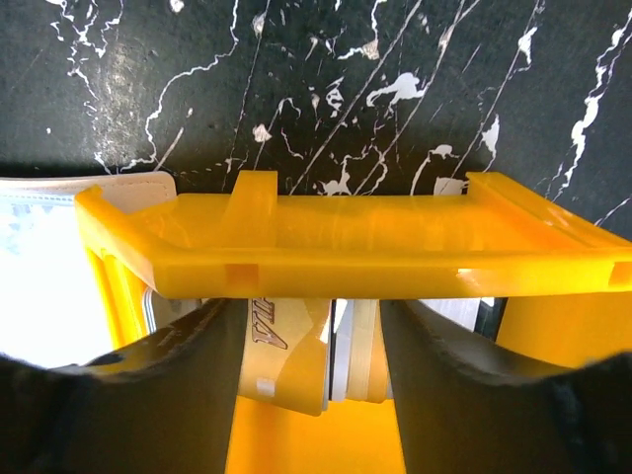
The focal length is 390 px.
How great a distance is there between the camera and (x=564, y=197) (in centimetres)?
16.8

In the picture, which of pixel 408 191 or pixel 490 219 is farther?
pixel 408 191

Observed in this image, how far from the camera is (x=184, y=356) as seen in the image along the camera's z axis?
0.078 metres

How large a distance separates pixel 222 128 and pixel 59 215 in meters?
0.066

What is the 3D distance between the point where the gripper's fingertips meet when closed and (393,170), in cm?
5.8

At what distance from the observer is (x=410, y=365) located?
0.101 meters

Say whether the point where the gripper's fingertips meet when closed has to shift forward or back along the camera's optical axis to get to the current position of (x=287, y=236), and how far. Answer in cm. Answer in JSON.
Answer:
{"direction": "back", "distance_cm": 3.0}

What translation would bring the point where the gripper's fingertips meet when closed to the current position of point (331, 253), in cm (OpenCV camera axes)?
(0.4, -1.7, -6.5)

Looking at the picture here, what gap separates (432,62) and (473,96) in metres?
0.021

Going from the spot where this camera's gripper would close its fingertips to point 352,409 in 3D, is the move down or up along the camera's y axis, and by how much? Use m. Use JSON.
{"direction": "down", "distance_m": 0.063}

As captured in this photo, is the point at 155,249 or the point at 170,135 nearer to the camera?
the point at 155,249

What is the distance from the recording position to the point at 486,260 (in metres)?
0.086

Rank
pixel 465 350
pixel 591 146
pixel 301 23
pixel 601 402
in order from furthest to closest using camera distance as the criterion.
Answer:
pixel 591 146, pixel 301 23, pixel 465 350, pixel 601 402

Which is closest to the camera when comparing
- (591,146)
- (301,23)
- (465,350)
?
(465,350)

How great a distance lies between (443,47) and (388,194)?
57 millimetres

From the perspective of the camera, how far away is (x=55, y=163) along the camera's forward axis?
141mm

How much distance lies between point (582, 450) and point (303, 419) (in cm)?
15.7

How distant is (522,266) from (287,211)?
3.07 inches

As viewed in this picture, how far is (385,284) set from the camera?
85 mm

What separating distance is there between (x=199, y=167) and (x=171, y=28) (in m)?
0.047

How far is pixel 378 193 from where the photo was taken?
0.522 ft

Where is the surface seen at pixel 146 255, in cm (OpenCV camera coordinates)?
(-3.7, 0.3, 8.3)

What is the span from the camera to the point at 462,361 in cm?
7.2

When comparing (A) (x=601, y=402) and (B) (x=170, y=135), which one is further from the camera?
(B) (x=170, y=135)

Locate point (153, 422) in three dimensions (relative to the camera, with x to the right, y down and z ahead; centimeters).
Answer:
(-2.7, 3.0, 6.3)

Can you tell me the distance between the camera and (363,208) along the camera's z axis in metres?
0.141

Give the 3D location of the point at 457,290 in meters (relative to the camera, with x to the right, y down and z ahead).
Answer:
(0.031, 0.011, 0.088)
